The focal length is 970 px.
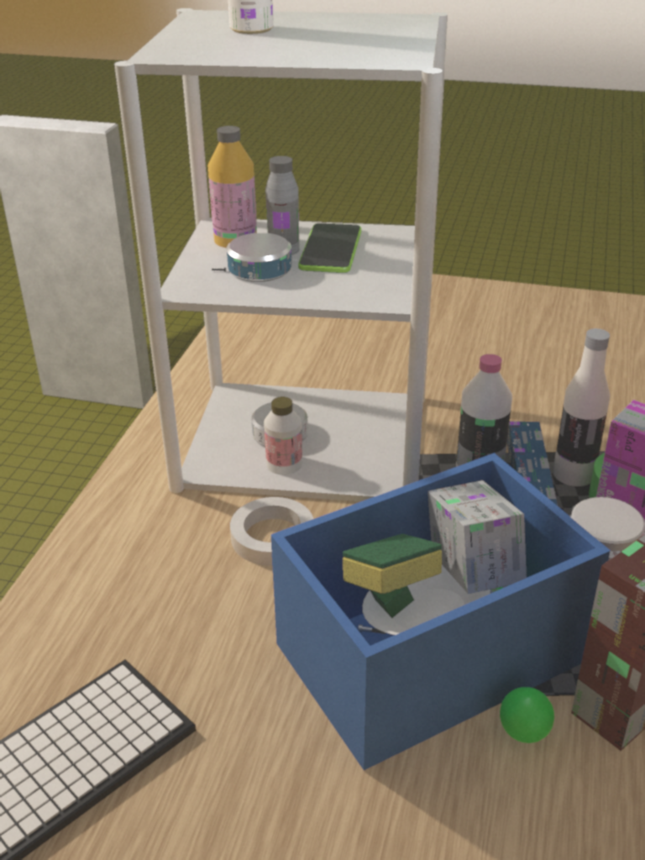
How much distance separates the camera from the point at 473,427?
1.34 metres

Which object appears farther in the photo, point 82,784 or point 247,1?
point 247,1

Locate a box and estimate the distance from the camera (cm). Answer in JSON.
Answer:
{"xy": [478, 536], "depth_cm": 102.4}

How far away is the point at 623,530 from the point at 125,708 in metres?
0.58

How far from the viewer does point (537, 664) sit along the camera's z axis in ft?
3.50

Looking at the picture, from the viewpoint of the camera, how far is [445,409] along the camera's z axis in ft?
5.10

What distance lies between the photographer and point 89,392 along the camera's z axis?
8.780 ft

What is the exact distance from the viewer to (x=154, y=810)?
0.97 m

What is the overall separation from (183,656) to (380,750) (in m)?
0.27

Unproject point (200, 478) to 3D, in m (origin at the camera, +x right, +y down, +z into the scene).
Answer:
(-0.175, 0.069, 1.391)

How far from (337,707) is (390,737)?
6.4 centimetres

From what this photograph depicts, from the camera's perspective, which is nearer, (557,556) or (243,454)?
(557,556)

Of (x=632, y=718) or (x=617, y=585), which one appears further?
(x=632, y=718)

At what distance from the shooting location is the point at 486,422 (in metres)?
1.33

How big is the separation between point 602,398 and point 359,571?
1.573ft

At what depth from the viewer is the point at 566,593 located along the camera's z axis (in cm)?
102.1

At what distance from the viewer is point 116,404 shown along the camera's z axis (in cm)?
267.5

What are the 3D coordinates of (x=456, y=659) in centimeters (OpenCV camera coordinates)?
(13.6, 23.2, 98.1)
